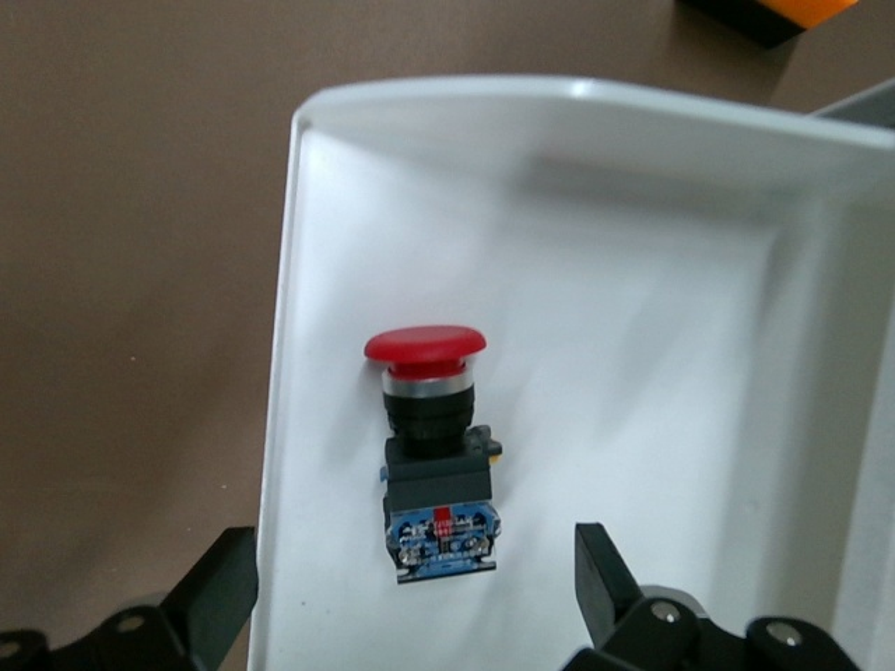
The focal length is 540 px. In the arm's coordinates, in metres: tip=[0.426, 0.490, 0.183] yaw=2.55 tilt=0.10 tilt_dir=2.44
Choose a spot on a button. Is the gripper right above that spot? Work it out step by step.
Button: at (431, 448)
Where the gripper would land: (411, 495)
Error right in the picture ≈ 0.008 m
Error up in the picture ≈ 0.016 m
Picture right, in the arm's axes = (cos(yaw), sin(yaw)) = (cos(2.55), sin(2.55)) = (-0.830, 0.558)
Picture up, in the arm's axes = (-sin(yaw), cos(yaw)) = (-0.558, -0.830)
Move = error right × picture right + error up × picture up = 0.008 × (-0.830, 0.558) + 0.016 × (-0.558, -0.830) = (-0.016, -0.009) m
Target = tip + move = (0.426, 0.490) + (-0.016, -0.009) = (0.410, 0.481) m
Distance to move = √((-0.016)² + (-0.009)²) = 0.018 m
Lined up (within 0.02 m)? 0.018 < 0.02, so yes
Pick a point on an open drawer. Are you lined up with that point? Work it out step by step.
Open drawer: at (322, 280)
Where the gripper would land: (411, 495)
Error right in the picture ≈ -0.029 m
Error up in the picture ≈ 0.077 m
Picture right, in the arm's axes = (cos(yaw), sin(yaw)) = (cos(2.55), sin(2.55)) = (-0.830, 0.558)
Picture up, in the arm's axes = (-sin(yaw), cos(yaw)) = (-0.558, -0.830)
Move = error right × picture right + error up × picture up = -0.029 × (-0.830, 0.558) + 0.077 × (-0.558, -0.830) = (-0.019, -0.080) m
Target = tip + move = (0.426, 0.490) + (-0.019, -0.080) = (0.407, 0.410) m
Distance to move = √((-0.019)² + (-0.080)²) = 0.082 m
Lined up (within 0.02 m)? 0.082 ≥ 0.02, so no
